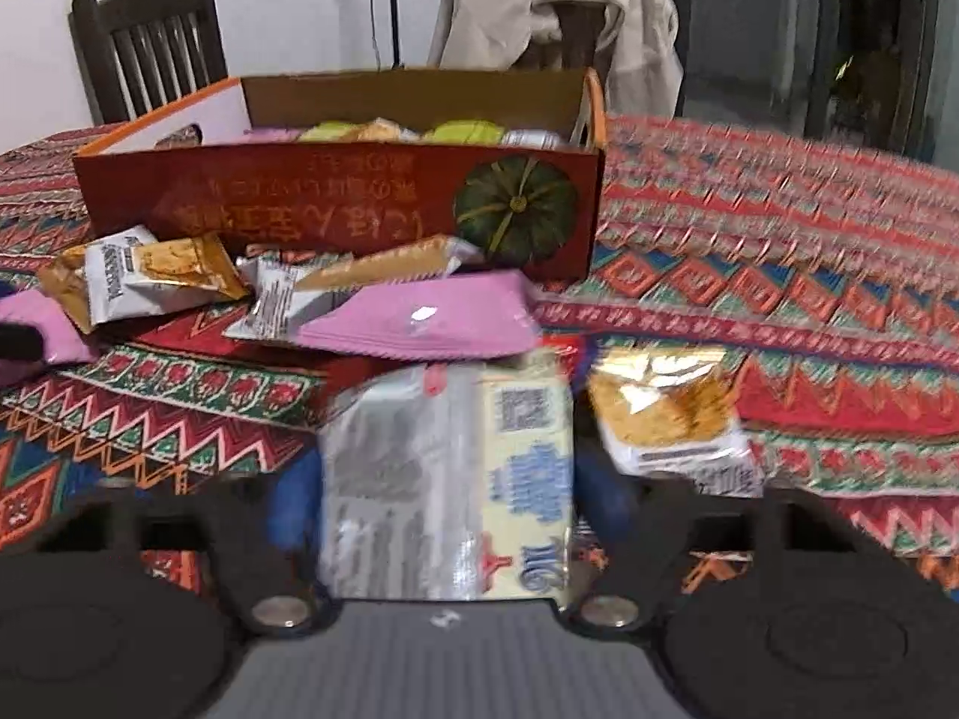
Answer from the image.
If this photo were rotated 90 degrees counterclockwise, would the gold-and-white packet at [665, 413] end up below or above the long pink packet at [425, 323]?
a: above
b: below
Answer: a
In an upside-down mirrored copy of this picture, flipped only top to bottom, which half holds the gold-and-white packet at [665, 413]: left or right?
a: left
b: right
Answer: b
